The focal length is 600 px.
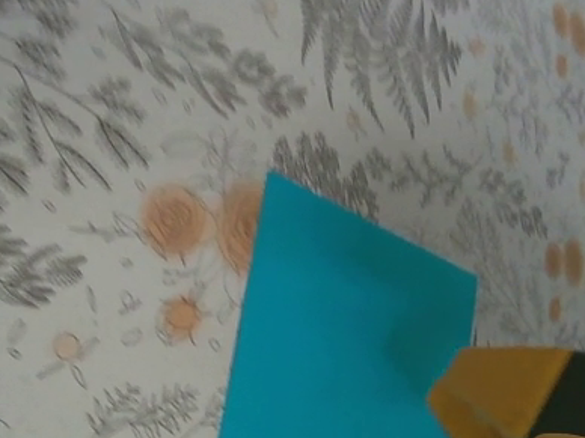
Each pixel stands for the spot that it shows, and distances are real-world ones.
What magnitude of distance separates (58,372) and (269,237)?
11.3 cm

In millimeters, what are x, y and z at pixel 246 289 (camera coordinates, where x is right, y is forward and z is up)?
(-20, 257, -31)

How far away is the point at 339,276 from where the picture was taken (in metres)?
0.303

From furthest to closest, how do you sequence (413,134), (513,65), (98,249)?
1. (513,65)
2. (413,134)
3. (98,249)

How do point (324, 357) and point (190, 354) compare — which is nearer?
point (190, 354)

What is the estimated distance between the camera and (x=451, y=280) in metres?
0.379

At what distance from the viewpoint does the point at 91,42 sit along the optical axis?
0.211 m

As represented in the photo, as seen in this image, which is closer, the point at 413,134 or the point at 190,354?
the point at 190,354

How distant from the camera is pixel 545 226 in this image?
0.485m

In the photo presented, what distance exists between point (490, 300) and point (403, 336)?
10.4cm

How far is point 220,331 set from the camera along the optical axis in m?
0.244

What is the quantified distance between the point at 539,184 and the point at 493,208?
3.05 inches

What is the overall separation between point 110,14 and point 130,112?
37 millimetres

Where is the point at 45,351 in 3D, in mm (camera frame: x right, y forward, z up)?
(-83, 189, -45)

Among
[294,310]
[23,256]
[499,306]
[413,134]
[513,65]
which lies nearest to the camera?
[23,256]

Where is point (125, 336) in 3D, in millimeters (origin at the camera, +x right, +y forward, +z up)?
(-61, 212, -43)

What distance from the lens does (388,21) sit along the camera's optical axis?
0.349 meters

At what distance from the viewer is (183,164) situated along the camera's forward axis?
0.237 meters

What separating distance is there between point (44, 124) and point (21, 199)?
0.091 feet

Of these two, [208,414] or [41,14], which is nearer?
[41,14]

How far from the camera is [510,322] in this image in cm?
43.3

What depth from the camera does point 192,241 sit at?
0.237 meters

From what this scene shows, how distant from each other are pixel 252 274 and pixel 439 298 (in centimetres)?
15.2
